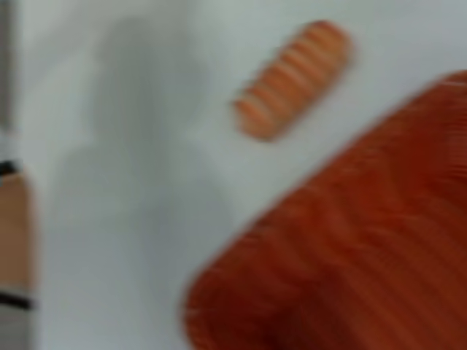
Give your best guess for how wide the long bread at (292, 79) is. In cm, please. 5.8 cm
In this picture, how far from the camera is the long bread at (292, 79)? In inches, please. 16.5 in
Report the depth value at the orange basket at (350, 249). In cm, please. 36.8 cm
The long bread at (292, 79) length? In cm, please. 14.2 cm
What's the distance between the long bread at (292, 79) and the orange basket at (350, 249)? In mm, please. 166 mm
